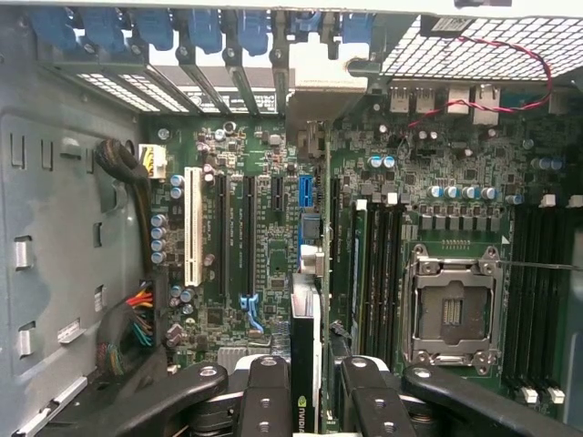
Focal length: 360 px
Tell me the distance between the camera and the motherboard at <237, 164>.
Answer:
0.266 metres.
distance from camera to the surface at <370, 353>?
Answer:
0.273 metres.
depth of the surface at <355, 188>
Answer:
0.267 metres.
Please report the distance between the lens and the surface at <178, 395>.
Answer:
0.085 metres.
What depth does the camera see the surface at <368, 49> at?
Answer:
0.149 metres.
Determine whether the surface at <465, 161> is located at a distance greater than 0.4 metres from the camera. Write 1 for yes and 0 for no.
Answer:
0
